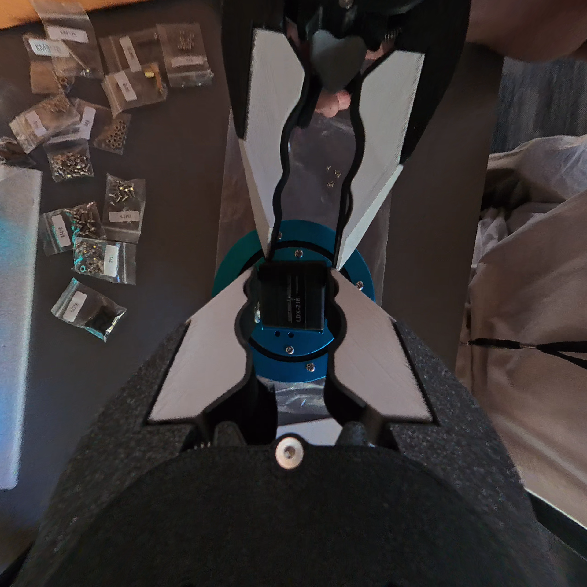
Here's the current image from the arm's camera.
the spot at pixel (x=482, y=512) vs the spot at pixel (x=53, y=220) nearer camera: the spot at pixel (x=482, y=512)
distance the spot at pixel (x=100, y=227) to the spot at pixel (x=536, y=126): 161.2 centimetres
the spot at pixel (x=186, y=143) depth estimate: 24.7 centimetres
